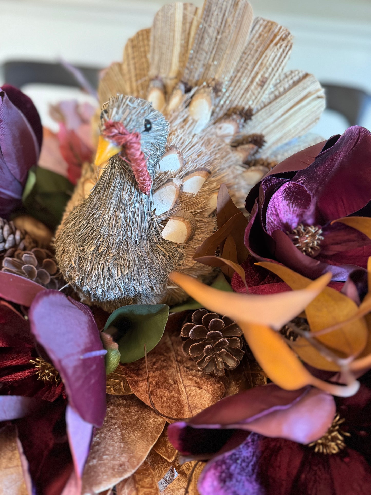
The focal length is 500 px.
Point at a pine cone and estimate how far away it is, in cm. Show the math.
Position in the image: (212, 342)
Edges: (192, 315), (234, 368)
Span in the image = sqrt((234 - 192)^2 + (368 - 315)^2) = 68 px
Actual span ≈ 4.9 cm
Depth = focal length * actual span / span in the image = 500 * 4.9 / 68 = 36.0 cm
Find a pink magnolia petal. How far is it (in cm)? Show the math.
Position in the image: (297, 419)
Edges: (230, 427), (335, 409)
Span in the image = sqrt((335 - 230)^2 + (427 - 409)^2) = 107 px
Actual span ≈ 5.8 cm
Depth = focal length * actual span / span in the image = 500 * 5.8 / 107 = 27.1 cm
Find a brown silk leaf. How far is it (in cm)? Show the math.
Position in the image: (173, 380)
Edges: (138, 360), (215, 402)
Span in the image = sqrt((215 - 138)^2 + (402 - 360)^2) = 88 px
Actual span ≈ 6.3 cm
Depth = focal length * actual span / span in the image = 500 * 6.3 / 88 = 35.8 cm
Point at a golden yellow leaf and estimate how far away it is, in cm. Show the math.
Position in the image: (251, 303)
Edges: (170, 278), (306, 304)
Span in the image = sqrt((306 - 170)^2 + (304 - 278)^2) = 138 px
Actual span ≈ 7.3 cm
Depth = focal length * actual span / span in the image = 500 * 7.3 / 138 = 26.4 cm
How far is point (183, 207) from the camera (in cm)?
37.5
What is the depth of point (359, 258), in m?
0.35
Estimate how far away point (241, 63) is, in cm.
45.8
